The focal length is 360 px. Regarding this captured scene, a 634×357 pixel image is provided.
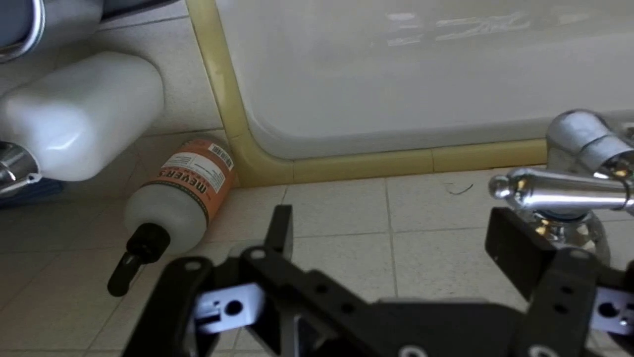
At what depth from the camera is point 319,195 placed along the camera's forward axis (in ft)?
1.246

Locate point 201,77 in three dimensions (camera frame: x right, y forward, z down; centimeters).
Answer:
(-11.4, 35.5, -10.0)

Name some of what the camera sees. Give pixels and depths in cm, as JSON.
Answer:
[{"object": "chrome handle", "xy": [569, 191], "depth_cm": 16.8}, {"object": "orange-labelled bottle", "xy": [184, 194], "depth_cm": 30.1}]

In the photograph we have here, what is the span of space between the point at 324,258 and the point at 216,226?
122 mm

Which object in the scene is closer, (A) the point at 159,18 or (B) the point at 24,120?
(B) the point at 24,120

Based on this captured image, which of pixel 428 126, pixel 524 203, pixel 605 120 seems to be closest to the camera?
pixel 524 203

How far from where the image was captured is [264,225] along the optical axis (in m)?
0.348

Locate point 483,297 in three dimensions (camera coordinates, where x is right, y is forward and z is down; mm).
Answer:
(110, 245, 79)

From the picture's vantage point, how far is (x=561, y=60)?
42.5 cm

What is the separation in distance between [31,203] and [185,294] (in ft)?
1.606

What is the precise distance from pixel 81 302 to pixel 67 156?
12.5cm

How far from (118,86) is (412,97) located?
0.984ft

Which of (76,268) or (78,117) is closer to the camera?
(78,117)

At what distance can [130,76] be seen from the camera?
31.2 centimetres

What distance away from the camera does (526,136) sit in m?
0.374

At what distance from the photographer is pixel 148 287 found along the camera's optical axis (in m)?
0.300

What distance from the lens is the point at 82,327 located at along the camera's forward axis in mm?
274

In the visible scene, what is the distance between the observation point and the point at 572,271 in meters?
0.103
